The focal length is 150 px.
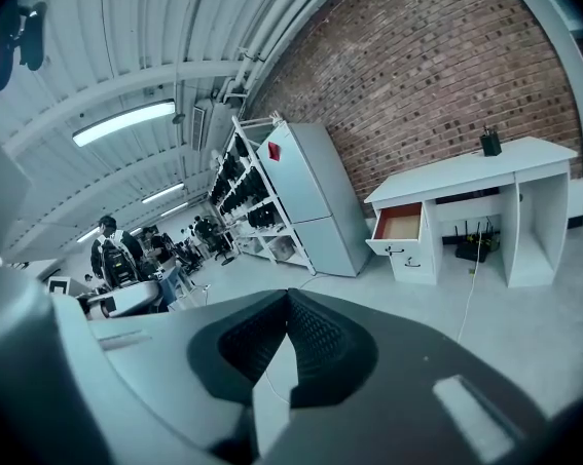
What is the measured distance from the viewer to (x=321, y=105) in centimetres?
127.7

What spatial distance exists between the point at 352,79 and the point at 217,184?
2.61 m

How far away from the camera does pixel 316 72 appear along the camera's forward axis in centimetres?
107.6

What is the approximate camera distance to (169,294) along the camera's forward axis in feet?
4.74

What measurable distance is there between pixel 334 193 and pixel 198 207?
5147 millimetres

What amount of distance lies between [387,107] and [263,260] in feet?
9.62

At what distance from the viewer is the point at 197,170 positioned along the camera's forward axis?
410.8 cm

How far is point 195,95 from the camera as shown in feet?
5.00

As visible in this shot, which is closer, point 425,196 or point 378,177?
point 425,196

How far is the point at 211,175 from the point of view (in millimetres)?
4578

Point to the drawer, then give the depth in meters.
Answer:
(399, 224), 0.929 meters

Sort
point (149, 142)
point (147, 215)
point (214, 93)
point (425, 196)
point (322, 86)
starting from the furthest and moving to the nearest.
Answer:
1. point (147, 215)
2. point (149, 142)
3. point (214, 93)
4. point (322, 86)
5. point (425, 196)

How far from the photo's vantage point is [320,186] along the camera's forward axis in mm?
1190

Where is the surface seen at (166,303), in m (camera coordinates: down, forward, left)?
(0.820, 1.394, 1.364)

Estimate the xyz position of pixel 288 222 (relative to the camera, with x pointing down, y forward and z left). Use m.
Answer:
(-0.109, 1.655, 0.033)

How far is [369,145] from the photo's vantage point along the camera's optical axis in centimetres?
121.1

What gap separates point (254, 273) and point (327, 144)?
89.82 inches

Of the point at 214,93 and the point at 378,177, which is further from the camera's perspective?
the point at 214,93
